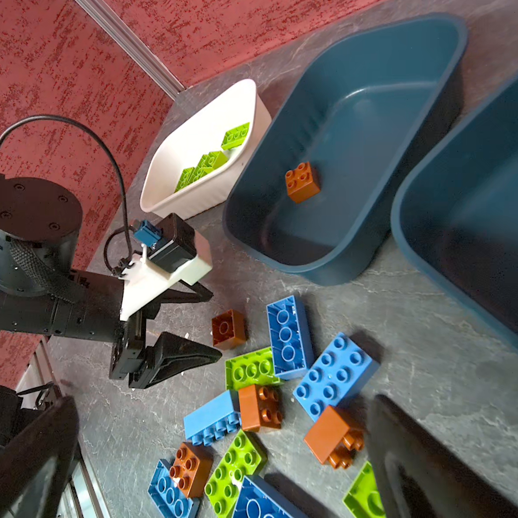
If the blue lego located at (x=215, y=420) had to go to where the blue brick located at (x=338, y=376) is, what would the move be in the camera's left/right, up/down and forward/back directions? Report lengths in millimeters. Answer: right: 95 mm / up: 57 mm / back: 45 mm
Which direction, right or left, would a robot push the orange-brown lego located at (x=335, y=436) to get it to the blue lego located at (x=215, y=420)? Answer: left
